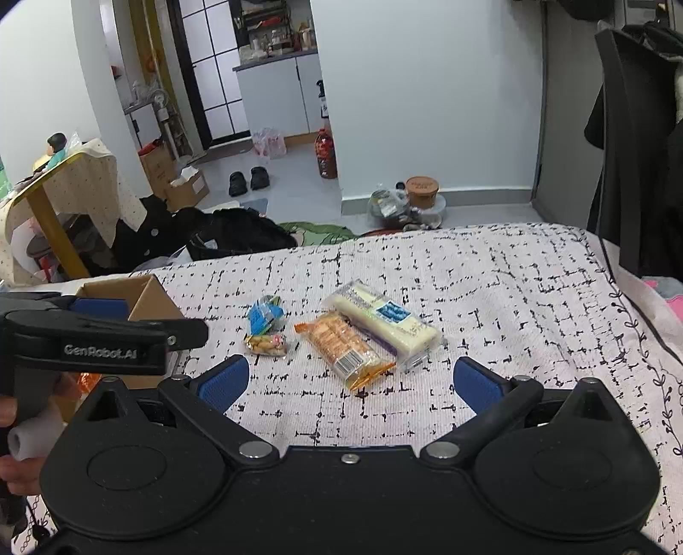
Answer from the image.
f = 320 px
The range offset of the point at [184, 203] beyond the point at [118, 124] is 0.50 m.
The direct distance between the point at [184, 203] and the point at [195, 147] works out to 1.48 m.
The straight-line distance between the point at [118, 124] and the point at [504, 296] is 1.89 m.
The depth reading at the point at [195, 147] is 2.78 m.
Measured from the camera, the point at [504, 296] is 0.31 m away.
